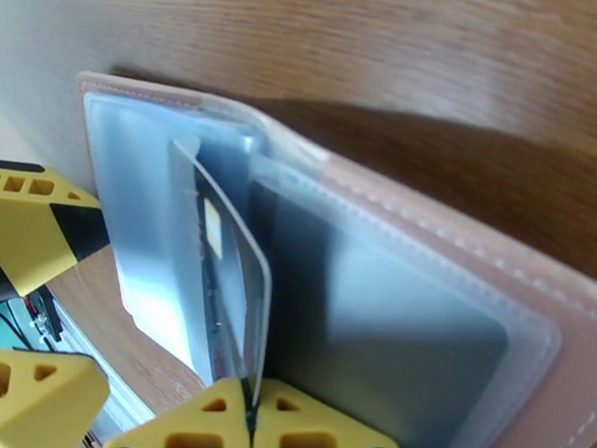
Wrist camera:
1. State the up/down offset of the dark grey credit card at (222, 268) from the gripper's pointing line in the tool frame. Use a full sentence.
The gripper's vertical error to the dark grey credit card at (222, 268), expressed in its own frame, is 0.027m up.
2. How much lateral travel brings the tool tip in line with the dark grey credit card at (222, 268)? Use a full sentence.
The arm's lateral step to align the jaws with the dark grey credit card at (222, 268) is 0.011m left.
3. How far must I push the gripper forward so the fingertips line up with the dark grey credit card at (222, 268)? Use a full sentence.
Along where the gripper points, the separation between its tips and the dark grey credit card at (222, 268) is 0.011m.
